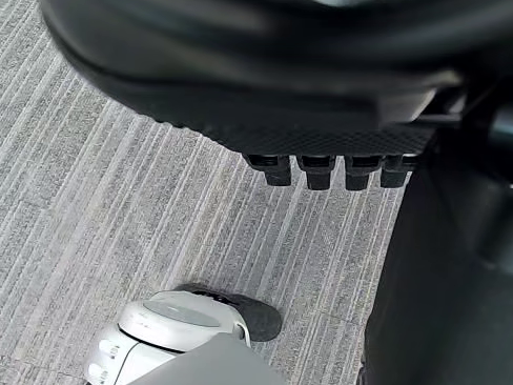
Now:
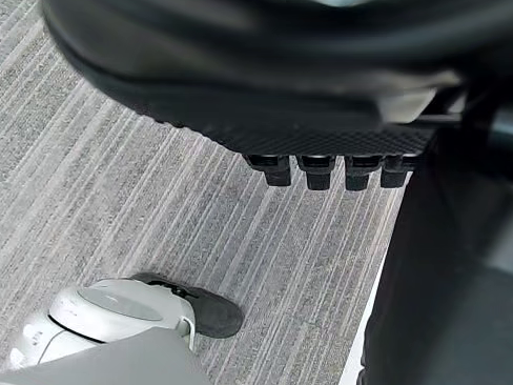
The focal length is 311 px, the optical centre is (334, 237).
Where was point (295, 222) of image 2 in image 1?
[324, 221]
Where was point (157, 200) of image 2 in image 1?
[190, 212]
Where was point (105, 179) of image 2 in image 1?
[140, 197]
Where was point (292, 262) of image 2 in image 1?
[324, 262]
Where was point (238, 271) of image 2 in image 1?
[273, 275]
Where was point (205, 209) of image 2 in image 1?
[236, 217]
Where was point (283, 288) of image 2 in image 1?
[318, 288]
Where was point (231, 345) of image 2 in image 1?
[273, 347]
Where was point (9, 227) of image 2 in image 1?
[57, 251]
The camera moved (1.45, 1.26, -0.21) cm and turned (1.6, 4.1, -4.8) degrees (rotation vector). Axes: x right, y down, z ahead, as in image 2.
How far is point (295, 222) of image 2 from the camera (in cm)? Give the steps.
Same point in image 1: (324, 221)
Lens distortion: small
Without the rotation = (324, 221) rotated by (-1.6, -4.1, 4.8) degrees = (303, 228)
Disparity in x = 303 - 295 = 8 px, too small to triangulate
Depth by eye ≈ 61.8 cm
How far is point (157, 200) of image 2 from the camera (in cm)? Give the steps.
Same point in image 1: (190, 212)
Lens distortion: small
Without the rotation = (190, 212) rotated by (-1.6, -4.1, 4.8) degrees = (165, 207)
Disparity in x = 165 - 157 = 8 px, too small to triangulate
Depth by eye ≈ 54.8 cm
